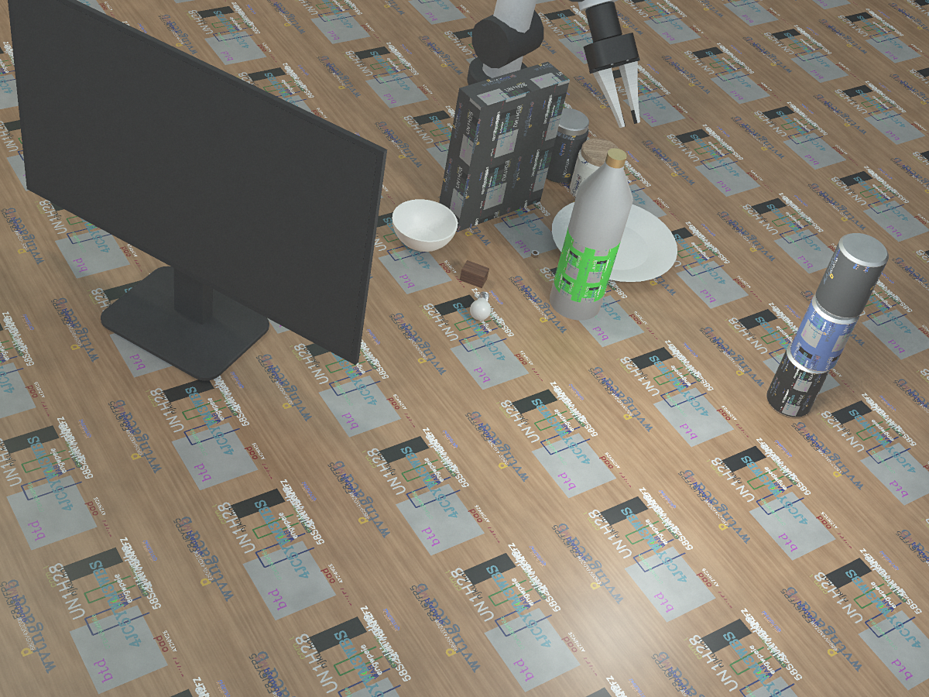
Input: Between the bowl at (424, 224) and the spot at (240, 290), which is at greater depth?
[A] the bowl at (424, 224) [B] the spot at (240, 290)
Output: [A]
Input: Estimate, in the real 3D scene, the distance from the spot at (26, 692) to the bottle at (592, 240).
[A] 0.64 m [B] 1.06 m [C] 1.74 m [D] 0.39 m
Output: [B]
Input: How far does the can at (794, 387) lie from the point of view of this shot?
[A] 2.07 m [B] 0.87 m [C] 1.34 m [D] 0.56 m
Output: [A]
Input: How big is the depth gap between the jar at (567, 145) and the bottle at (592, 240)?
[A] 0.32 m [B] 0.16 m
Output: [A]
